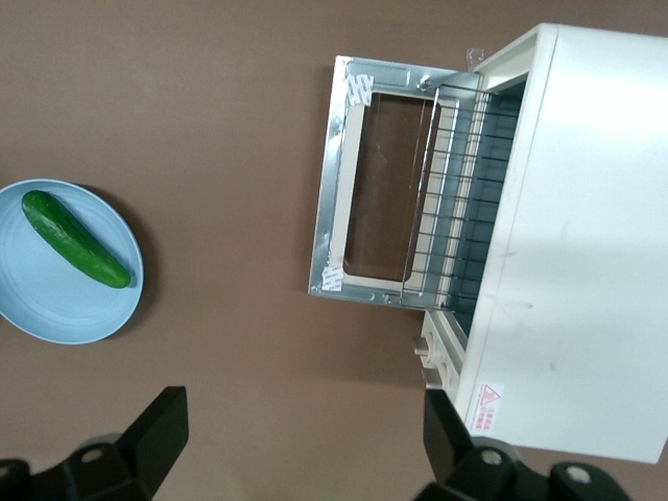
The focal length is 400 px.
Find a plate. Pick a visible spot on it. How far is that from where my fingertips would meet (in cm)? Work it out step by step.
Where the fingertips would meet: at (313, 389), depth ≈ 15.5 cm
Plate: at (49, 300), depth ≈ 55.6 cm
Ahead = object depth - fingertip depth = 55.6 - 15.5 = 40.1 cm
Right of the fingertips ≈ -39.4 cm
Down from the fingertips ≈ 1.5 cm
Total distance = √(ahead² + right² + down²) = √(40.1² + (-39.4)² + 1.5²) = 56.2 cm
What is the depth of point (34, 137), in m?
0.507
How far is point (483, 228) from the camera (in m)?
0.485
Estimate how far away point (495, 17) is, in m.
0.476
